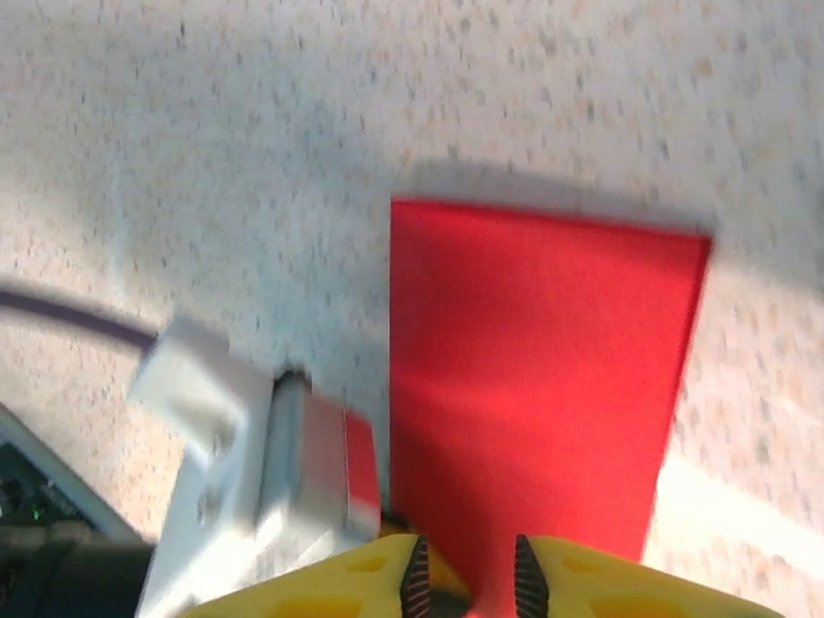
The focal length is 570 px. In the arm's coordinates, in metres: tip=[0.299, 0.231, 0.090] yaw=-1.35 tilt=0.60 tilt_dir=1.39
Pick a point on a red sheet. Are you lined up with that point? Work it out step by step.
Red sheet: at (540, 328)
Spot straight below the gripper: (628, 414)
Gap right in the picture ≈ -0.028 m
Gap up in the picture ≈ 0.023 m
Picture right, in the arm's axes = (cos(yaw), sin(yaw)) = (cos(-1.35), sin(-1.35)) = (0.219, -0.976)
Picture up, in the arm's axes = (-sin(yaw), cos(yaw)) = (0.976, 0.219)
Move = gap right · picture right + gap up · picture up = -0.028 · (0.219, -0.976) + 0.023 · (0.976, 0.219) = (0.016, 0.032) m
Goal = tip + move = (0.299, 0.231) + (0.016, 0.032) = (0.315, 0.263) m
Distance to move = √(0.016² + 0.032²) = 0.036 m
Lined up (within 0.02 m)? 0.036 ≥ 0.02, so no
